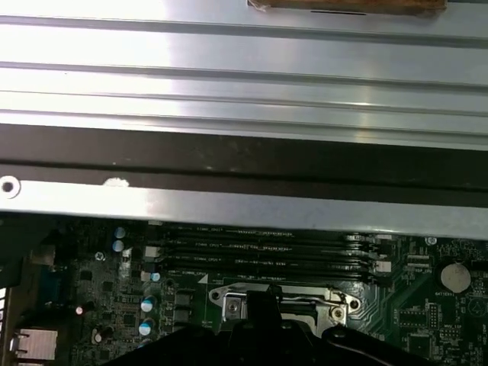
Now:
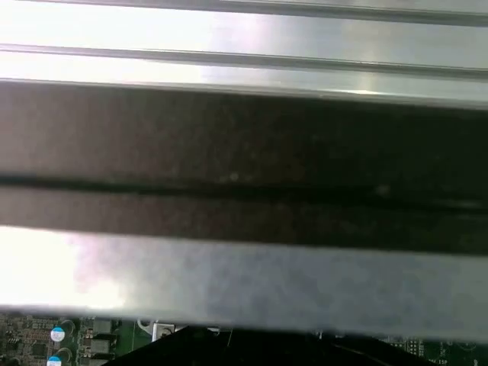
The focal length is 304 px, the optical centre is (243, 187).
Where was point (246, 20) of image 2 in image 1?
[289, 44]
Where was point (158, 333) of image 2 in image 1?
[227, 305]
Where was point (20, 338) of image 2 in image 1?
[112, 310]
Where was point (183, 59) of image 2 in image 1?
[236, 78]
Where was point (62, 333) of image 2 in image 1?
[150, 305]
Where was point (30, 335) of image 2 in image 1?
[121, 307]
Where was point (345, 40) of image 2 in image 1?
[372, 61]
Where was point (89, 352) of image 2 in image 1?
[170, 321]
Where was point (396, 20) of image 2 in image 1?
[415, 43]
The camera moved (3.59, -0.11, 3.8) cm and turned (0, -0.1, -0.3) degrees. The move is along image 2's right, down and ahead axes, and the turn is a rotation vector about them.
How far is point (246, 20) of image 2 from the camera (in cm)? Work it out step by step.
Same point in image 1: (289, 44)
Lens distortion: small
With the camera's turn undone = (289, 44) rotated by (0, 0.1, 0.3) degrees = (290, 44)
Shift in x = 290 - 246 = 44 px
Pixels from centre = 290 - 243 = 47 px
Depth = (focal length · move right - pixels from centre · move ahead) / shift = (304 · 3.59 - 47 · 3.8) / 44 = (1091.36 - 178.6) / 44 = 912.76 / 44 = 20.7 cm
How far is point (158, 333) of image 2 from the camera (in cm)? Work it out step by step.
Same point in image 1: (227, 305)
Lens distortion: small
With the camera's turn undone = (227, 305) rotated by (0, 0.1, 0.3) degrees = (227, 305)
Shift in x = 227 - 158 = 69 px
Pixels from centre = 227 - 243 = -16 px
Depth = (focal length · move right - pixels from centre · move ahead) / shift = (304 · 3.59 - (-16) · 3.8) / 69 = (1091.36 - (-60.8)) / 69 = 1152.16 / 69 = 16.7 cm
